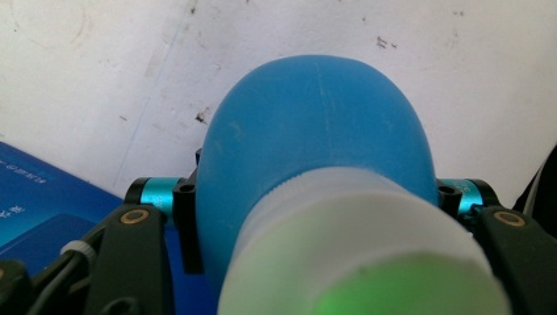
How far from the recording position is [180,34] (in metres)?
0.206

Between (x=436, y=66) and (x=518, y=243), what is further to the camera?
(x=436, y=66)

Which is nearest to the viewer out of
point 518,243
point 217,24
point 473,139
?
point 518,243

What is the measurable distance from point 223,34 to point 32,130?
163 mm

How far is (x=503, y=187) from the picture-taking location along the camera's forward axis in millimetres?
233

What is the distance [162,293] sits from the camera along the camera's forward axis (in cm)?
6.2

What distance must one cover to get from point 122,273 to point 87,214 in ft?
0.495

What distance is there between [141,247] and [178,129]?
0.510ft

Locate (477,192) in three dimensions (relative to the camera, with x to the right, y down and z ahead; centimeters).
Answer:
(7.4, 1.3, 10.5)

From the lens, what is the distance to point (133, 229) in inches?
3.21

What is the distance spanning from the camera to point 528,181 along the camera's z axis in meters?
0.232

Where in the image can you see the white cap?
[357, 256]

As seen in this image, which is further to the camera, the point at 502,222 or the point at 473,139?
the point at 473,139

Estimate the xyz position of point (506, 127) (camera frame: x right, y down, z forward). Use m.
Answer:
(0.180, -0.024, 0.224)

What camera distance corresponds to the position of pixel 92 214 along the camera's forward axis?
0.189 m

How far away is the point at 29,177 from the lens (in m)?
0.191

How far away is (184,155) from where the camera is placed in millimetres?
221

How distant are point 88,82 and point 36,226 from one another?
0.355 ft
